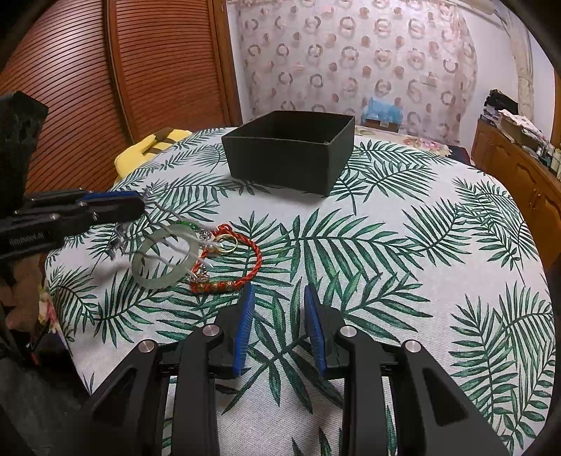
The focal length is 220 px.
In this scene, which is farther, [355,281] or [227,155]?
[227,155]

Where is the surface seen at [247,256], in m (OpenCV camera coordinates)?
(-0.026, 0.016, 0.169)

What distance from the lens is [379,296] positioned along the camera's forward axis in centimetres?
13.1

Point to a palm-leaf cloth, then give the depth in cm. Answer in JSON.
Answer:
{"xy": [403, 246], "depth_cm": 15.9}

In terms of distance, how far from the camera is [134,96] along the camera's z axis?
64.3 centimetres

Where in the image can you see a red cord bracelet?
(245, 270)

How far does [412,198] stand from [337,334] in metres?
0.193

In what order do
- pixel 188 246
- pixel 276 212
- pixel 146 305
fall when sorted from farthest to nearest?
pixel 276 212
pixel 188 246
pixel 146 305

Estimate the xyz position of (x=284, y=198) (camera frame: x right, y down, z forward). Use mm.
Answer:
(5, -40, 221)

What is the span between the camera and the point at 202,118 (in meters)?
1.085

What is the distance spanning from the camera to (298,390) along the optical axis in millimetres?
96

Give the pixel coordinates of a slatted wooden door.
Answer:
(140, 70)

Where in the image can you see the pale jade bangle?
(165, 260)

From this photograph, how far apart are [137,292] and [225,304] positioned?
0.275 ft

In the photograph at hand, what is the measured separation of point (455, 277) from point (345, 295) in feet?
0.318

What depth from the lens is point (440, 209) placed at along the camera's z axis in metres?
0.185

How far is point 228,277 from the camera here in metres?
0.156

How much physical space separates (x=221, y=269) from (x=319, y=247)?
7.9 cm

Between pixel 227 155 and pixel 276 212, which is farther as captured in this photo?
pixel 227 155

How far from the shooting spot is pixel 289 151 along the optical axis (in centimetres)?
19.8

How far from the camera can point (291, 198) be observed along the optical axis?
21.8cm
